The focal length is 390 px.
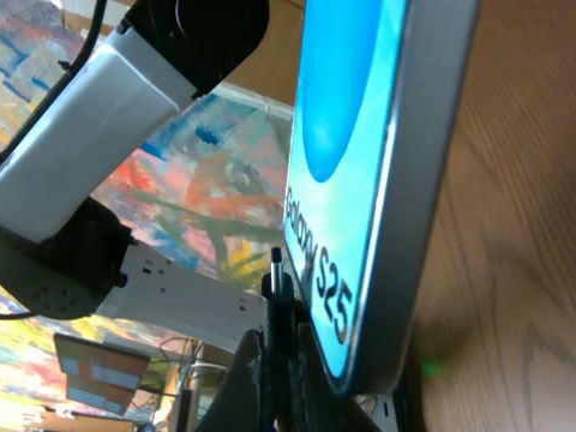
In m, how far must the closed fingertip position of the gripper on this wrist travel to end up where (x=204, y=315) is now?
0.30

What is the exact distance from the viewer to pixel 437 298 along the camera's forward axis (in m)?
0.47

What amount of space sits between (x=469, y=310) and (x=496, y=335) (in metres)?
0.04

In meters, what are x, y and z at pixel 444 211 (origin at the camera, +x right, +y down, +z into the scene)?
(0.193, -0.005, 0.493)

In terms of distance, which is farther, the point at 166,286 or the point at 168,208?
the point at 168,208

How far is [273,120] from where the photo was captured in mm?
886

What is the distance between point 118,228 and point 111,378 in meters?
1.62

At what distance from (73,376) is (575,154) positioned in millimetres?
1963

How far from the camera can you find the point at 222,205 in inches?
43.52

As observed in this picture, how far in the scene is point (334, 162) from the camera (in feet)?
0.21

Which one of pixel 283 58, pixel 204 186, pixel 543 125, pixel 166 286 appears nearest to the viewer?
pixel 166 286

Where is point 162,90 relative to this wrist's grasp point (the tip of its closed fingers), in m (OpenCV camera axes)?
(-0.066, -0.105, 0.122)

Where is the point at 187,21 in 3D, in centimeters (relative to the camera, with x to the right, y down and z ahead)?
(-5.1, -9.9, 19.5)

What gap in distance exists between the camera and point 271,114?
2.855 feet

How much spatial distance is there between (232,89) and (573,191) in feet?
2.08

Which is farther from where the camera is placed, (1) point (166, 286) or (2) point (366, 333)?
(1) point (166, 286)

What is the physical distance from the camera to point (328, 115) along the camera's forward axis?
0.07 meters

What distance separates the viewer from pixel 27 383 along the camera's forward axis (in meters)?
2.27

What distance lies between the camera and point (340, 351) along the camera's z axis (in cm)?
5.5

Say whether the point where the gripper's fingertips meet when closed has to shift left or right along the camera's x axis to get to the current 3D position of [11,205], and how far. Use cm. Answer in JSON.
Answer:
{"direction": "left", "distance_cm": 18.8}

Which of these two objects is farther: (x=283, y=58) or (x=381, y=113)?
(x=283, y=58)

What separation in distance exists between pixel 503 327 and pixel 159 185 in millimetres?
883

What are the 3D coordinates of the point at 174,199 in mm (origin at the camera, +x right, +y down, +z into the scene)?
(-320, -46, 1082)

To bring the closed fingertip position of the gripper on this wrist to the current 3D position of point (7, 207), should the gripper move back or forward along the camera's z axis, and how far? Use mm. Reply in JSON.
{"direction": "forward", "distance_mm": 166}

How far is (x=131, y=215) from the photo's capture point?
3.706 feet

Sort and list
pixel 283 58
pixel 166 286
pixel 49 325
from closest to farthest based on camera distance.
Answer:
pixel 166 286 < pixel 283 58 < pixel 49 325

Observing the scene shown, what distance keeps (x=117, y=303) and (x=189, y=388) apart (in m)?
1.25
